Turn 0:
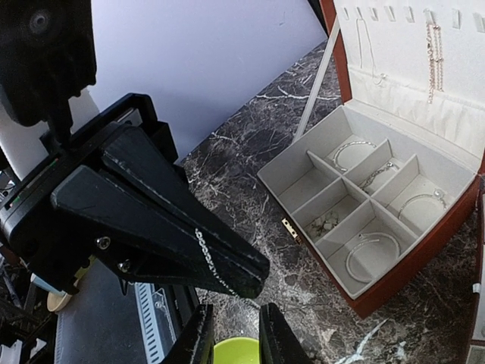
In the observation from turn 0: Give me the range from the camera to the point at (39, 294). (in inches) 104.9 inches
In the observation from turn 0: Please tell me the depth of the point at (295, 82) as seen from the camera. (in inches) 24.3 inches
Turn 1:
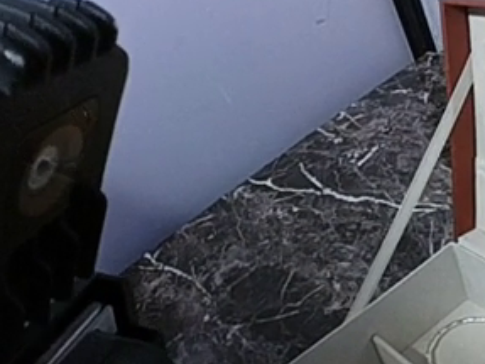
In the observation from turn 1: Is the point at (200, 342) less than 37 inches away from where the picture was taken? Yes
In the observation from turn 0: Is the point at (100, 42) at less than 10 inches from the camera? No
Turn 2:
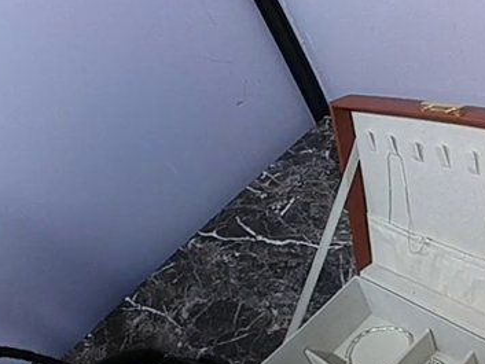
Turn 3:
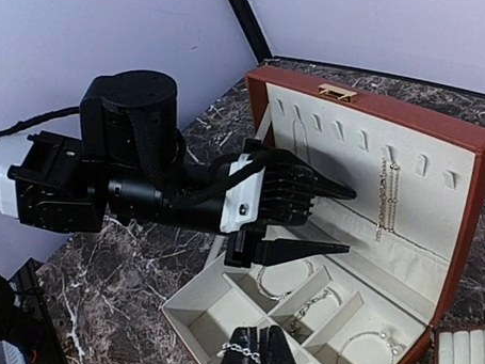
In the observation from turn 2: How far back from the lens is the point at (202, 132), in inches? 32.7 inches
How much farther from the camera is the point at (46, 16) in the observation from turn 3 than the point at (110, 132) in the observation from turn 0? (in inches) 18.0 inches
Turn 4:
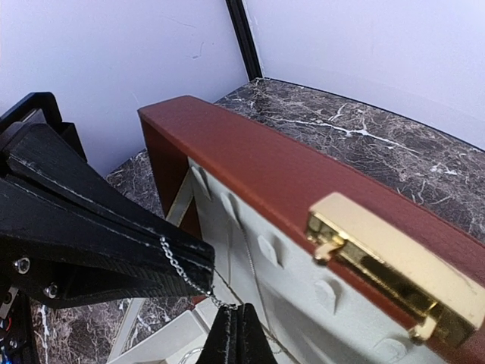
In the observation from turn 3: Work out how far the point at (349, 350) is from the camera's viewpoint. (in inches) 13.1 inches
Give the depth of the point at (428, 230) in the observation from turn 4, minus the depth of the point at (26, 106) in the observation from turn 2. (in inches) -24.1 inches
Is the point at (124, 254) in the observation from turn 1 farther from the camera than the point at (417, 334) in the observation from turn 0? Yes
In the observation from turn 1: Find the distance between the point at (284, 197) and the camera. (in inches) 26.3 inches
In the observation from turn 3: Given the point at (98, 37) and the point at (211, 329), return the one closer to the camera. The point at (211, 329)
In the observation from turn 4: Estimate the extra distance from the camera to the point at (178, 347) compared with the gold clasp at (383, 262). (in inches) 7.5 inches
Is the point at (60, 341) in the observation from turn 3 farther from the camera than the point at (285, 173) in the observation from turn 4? Yes
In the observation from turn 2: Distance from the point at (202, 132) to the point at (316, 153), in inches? 8.0 inches
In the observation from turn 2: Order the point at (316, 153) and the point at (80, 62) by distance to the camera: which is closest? The point at (80, 62)
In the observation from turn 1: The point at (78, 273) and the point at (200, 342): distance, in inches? 17.3 inches
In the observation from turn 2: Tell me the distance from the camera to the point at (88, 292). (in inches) 29.1 inches
